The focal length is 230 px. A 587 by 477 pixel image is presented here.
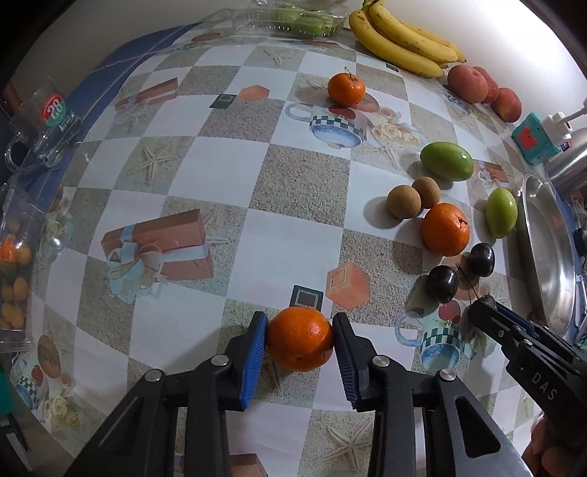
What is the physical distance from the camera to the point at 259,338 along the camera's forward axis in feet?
0.299

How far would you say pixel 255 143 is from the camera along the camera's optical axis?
174 millimetres

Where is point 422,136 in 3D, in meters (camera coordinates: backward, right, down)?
(-0.198, 0.137, -0.113)

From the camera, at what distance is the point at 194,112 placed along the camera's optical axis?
0.606 ft

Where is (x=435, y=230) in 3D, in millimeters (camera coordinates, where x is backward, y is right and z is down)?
(-137, 99, -8)

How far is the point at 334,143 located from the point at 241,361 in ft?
0.575

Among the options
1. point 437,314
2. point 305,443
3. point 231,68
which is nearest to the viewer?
point 305,443

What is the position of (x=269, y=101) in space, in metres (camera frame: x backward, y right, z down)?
(-0.193, -0.024, -0.135)

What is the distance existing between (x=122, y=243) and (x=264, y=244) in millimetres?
115

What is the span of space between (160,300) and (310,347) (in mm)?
105

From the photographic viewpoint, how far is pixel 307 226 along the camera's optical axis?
0.154 meters

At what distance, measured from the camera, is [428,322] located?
13.7cm

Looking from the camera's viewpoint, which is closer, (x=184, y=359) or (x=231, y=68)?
(x=184, y=359)

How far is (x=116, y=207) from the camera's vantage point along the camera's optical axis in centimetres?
14.9

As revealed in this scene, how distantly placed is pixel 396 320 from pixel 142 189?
0.220 meters

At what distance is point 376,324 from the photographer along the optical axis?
13.6cm

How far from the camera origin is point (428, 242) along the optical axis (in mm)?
146

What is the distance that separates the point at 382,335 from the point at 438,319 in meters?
0.051

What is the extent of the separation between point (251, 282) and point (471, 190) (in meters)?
0.235

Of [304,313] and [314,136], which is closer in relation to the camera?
[304,313]

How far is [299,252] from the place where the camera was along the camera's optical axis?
148 millimetres

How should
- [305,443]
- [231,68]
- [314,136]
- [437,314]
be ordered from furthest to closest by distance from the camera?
[231,68], [314,136], [437,314], [305,443]

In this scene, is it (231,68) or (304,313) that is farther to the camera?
(231,68)
